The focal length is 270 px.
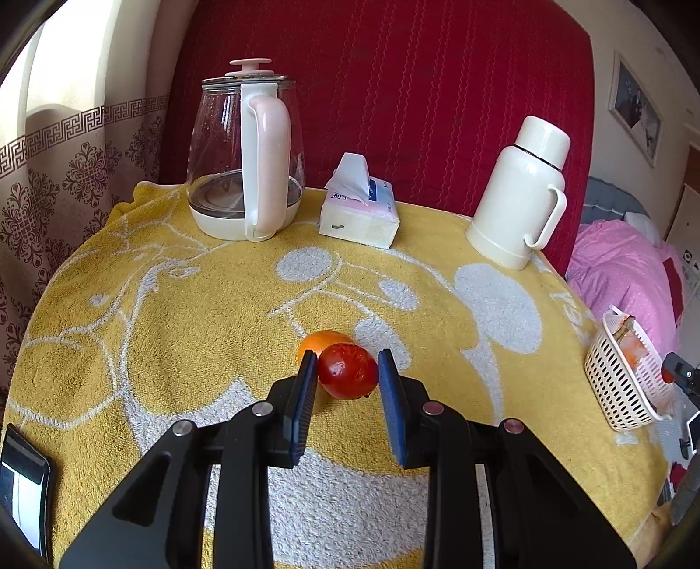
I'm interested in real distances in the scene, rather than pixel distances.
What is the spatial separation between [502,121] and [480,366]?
946 mm

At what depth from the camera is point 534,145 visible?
0.914ft

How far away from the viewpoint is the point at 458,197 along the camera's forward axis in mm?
832

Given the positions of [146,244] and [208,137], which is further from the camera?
[146,244]

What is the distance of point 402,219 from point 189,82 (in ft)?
2.775

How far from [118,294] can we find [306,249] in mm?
206

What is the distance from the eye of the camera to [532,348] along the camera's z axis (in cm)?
24.4

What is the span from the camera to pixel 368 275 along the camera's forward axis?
0.276 m

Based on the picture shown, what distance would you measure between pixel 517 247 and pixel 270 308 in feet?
1.195

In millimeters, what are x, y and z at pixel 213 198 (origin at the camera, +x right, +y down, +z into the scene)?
(-148, -99, 259)

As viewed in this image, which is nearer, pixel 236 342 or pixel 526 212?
pixel 236 342

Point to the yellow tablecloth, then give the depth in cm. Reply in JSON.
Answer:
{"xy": [174, 314], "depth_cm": 18.6}

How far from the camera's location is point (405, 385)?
0.094m

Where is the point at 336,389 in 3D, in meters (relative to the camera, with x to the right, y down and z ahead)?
(-0.005, 0.047, 0.120)

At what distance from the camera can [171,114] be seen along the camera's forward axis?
0.614 meters

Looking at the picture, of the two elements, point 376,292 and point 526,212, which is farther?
point 526,212

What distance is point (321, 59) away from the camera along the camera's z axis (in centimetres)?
59.1

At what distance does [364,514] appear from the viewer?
0.376 feet
